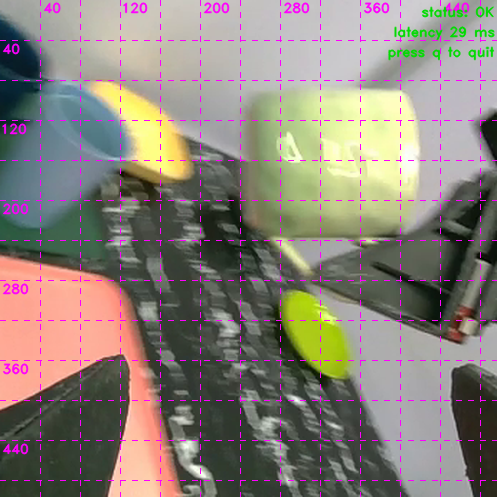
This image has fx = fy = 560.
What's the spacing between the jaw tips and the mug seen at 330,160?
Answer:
6.8 inches.
